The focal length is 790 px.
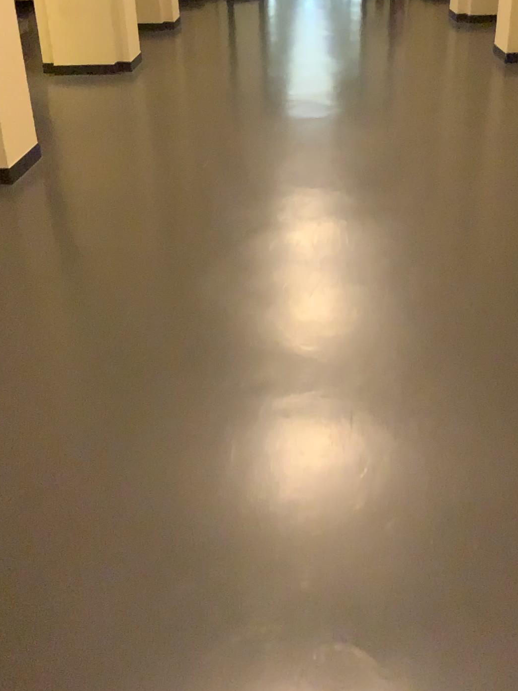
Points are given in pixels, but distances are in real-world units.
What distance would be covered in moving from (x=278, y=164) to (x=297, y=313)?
185 centimetres

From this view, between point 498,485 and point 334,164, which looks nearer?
point 498,485

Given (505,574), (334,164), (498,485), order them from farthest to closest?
(334,164) → (498,485) → (505,574)

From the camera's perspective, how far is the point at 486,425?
2320 mm

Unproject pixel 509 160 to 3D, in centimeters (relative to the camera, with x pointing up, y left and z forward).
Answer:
(107, -145, 447)

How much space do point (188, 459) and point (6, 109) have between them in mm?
2941

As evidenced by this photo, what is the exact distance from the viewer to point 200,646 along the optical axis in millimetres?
1700

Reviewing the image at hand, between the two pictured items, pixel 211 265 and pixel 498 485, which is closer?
pixel 498 485

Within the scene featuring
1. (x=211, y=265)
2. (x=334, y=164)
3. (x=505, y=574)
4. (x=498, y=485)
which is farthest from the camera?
(x=334, y=164)

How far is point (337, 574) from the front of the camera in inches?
72.9

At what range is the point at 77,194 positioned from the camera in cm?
425

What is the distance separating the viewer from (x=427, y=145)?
15.7 feet

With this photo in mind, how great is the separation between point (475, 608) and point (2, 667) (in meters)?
1.00

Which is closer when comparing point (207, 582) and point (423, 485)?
point (207, 582)

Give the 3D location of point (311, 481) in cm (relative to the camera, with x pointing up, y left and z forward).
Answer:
(-36, -14, 214)

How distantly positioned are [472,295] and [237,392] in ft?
3.57

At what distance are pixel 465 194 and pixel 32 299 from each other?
88.1 inches

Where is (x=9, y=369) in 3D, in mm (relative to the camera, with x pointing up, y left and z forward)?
(-80, 839, 2699)

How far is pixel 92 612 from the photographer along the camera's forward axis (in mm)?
1786

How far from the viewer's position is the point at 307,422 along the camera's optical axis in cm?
238

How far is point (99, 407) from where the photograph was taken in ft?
8.18

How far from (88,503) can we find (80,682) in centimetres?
54

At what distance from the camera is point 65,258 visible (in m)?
3.52
